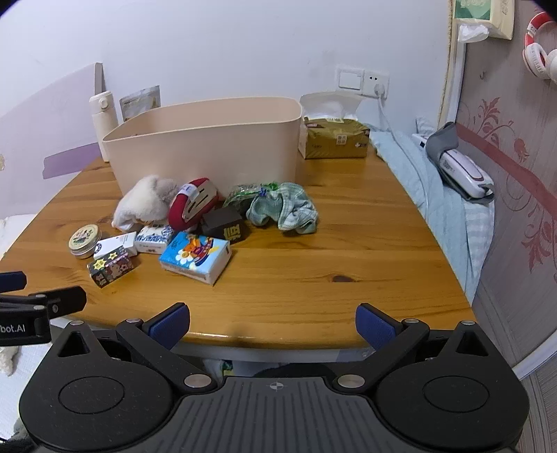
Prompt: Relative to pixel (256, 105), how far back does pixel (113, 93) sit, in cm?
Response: 23.1cm

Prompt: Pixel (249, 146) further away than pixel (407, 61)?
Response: no

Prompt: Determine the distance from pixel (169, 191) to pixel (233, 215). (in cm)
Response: 8.2cm

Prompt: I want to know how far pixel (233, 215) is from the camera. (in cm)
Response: 29.5cm

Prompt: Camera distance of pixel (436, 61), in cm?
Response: 57.9cm

